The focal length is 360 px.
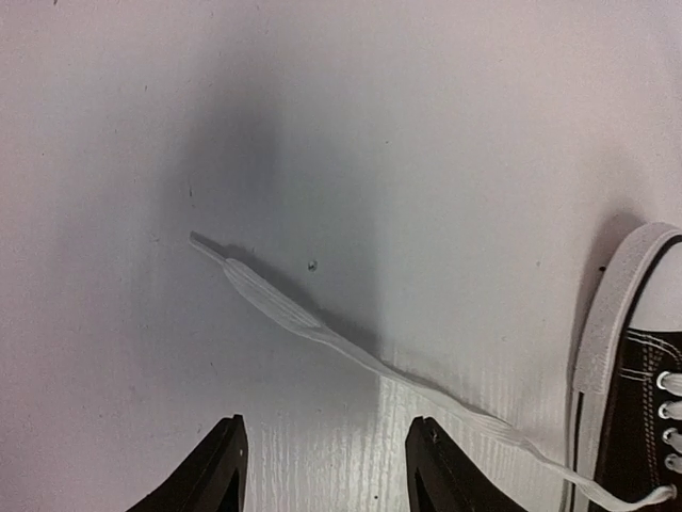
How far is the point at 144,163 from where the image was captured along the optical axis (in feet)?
0.496

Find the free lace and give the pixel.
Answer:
(278, 304)

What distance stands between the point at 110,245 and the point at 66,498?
0.145 meters

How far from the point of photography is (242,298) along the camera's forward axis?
5.81 inches

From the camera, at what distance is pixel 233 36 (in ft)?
0.529

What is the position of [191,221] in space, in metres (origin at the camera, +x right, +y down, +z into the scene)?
(-0.061, -0.012, 0.150)

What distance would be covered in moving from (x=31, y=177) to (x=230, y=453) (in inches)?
6.94

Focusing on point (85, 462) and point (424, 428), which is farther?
point (85, 462)

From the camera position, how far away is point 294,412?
0.144 meters

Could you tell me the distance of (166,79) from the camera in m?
0.157

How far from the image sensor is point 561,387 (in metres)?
0.152

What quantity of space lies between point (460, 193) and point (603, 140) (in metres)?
0.113

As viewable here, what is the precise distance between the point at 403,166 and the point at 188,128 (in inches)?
3.99

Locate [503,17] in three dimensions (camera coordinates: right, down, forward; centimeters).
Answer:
(10.6, -14.2, 17.5)

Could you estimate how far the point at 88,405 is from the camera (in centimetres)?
13.7

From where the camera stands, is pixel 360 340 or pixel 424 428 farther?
pixel 360 340

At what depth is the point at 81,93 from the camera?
0.153m

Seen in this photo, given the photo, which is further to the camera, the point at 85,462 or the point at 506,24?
the point at 506,24
